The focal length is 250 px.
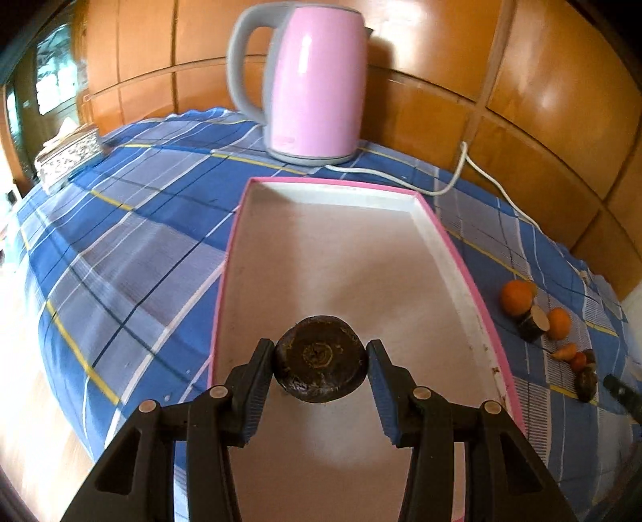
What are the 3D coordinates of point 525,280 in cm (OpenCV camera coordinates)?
(27.9, 0.1, 24.7)

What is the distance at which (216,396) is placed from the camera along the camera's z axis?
0.069 meters

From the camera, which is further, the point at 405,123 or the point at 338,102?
the point at 405,123

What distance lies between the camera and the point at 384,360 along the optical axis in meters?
0.094

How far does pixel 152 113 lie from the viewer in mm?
528

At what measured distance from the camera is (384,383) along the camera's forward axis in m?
0.081

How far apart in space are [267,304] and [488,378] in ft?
0.574

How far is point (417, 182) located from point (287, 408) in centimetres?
34.4

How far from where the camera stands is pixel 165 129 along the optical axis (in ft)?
1.380

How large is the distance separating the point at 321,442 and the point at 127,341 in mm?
148

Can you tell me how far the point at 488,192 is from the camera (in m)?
0.373

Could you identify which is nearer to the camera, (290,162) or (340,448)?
(340,448)

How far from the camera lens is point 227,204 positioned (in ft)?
0.807

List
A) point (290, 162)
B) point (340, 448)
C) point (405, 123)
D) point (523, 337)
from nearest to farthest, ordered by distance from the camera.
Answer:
point (340, 448), point (523, 337), point (290, 162), point (405, 123)

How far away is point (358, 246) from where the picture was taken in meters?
0.219

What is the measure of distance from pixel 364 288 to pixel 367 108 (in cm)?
39.2

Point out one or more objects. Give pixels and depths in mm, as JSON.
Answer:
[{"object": "dark round fruit", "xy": [321, 370], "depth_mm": 101}, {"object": "blue checked cloth", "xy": [133, 257], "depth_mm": 184}, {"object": "pink kettle", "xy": [313, 80], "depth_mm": 224}, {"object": "pink-rimmed tray", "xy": [441, 233], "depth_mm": 216}]

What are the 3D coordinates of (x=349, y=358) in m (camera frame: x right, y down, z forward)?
(0.014, 0.035, 0.105)
